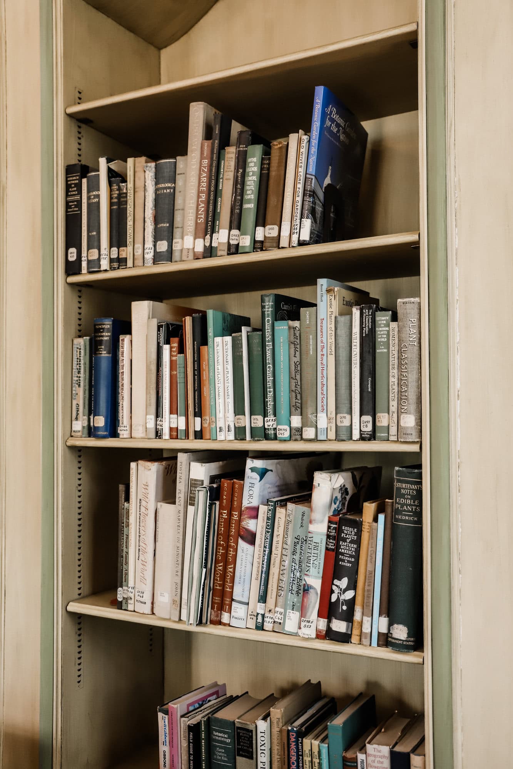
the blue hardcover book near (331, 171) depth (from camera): 192 centimeters
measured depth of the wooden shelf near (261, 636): 186 centimeters
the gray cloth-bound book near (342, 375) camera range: 183 centimeters
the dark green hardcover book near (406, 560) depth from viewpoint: 176 centimeters
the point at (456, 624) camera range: 172 centimeters
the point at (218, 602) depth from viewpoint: 193 centimeters
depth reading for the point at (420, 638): 177 centimeters
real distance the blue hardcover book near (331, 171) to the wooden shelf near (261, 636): 86 centimeters
